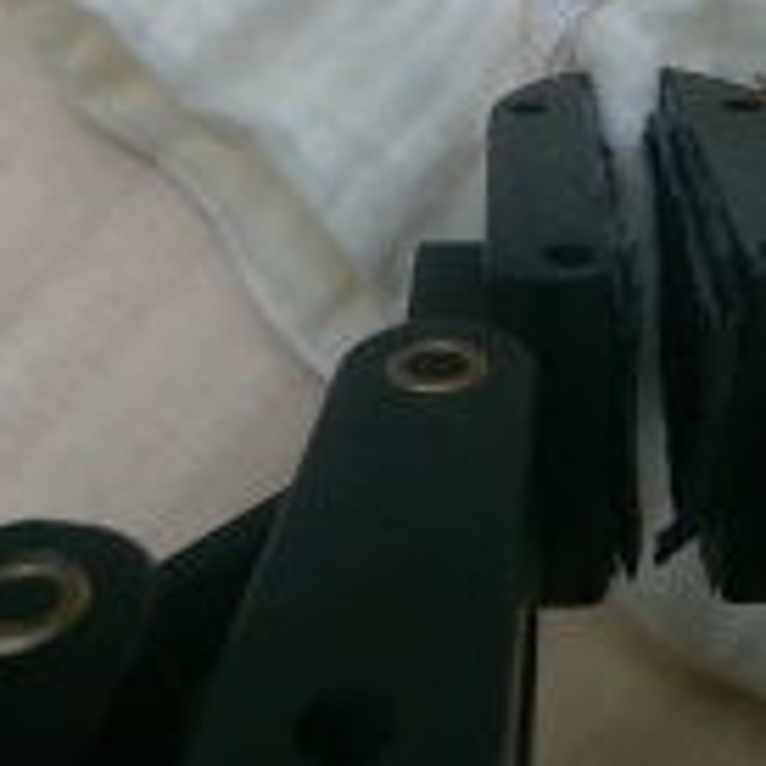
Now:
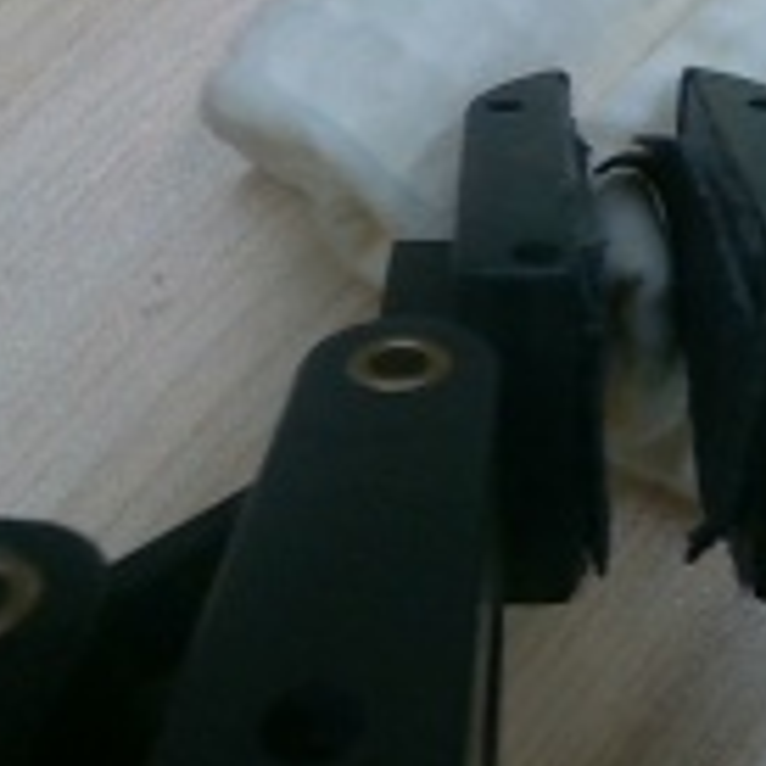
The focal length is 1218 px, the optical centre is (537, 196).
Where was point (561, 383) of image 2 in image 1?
on the gripper
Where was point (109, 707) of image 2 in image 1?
on the gripper
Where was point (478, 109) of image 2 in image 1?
on the gripper
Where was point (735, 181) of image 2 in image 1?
on the gripper
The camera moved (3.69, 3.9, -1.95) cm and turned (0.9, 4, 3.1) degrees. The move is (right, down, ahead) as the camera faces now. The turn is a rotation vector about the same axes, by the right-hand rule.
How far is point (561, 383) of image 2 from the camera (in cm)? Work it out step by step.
In image 1: it moves with the camera, so can't triangulate
Depth ≈ 7.9 cm
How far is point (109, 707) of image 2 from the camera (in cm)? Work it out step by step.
In image 1: it moves with the camera, so can't triangulate
Depth ≈ 5.9 cm
